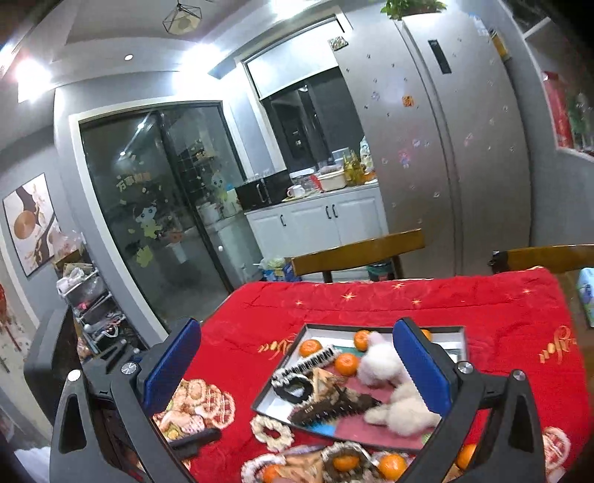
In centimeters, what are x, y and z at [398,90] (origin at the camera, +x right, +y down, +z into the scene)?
(49.5, -78.2, 81.7)

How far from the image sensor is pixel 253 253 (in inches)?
96.36

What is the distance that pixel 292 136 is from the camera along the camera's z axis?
6.843 feet

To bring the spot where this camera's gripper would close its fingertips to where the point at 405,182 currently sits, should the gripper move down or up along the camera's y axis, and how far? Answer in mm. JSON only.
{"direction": "up", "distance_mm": 396}

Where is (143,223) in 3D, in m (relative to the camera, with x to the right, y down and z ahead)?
(-1.152, -0.222, 1.441)

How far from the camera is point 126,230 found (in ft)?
4.307

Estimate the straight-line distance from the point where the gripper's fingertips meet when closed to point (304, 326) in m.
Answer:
0.341

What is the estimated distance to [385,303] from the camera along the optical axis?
0.475 m

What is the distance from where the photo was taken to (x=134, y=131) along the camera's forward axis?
4.310 feet

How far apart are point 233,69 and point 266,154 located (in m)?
1.109

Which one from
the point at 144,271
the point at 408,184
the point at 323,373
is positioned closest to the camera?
the point at 323,373

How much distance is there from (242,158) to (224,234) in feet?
2.851

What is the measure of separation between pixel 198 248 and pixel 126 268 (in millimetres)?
733

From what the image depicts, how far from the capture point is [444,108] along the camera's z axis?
0.750 metres

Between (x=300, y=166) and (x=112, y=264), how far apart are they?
1.886m

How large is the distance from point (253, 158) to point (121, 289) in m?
1.812

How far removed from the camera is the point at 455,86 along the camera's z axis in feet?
2.161

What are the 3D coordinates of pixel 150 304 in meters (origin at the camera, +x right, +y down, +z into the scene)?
(-1.089, 0.389, 1.436)

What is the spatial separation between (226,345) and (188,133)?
79.82 inches

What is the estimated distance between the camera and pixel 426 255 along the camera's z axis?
1162 millimetres

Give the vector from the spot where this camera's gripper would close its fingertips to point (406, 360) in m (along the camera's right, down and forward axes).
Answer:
(0.050, 0.014, -0.040)

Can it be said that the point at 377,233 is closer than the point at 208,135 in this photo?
Yes

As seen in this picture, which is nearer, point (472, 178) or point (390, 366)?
point (390, 366)

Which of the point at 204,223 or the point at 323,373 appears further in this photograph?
the point at 204,223

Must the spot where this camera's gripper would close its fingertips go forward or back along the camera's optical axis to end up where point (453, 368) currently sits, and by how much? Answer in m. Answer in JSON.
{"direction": "back", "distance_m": 0.067}

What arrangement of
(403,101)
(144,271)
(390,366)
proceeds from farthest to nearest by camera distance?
(144,271) → (403,101) → (390,366)

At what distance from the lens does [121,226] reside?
127.2 cm
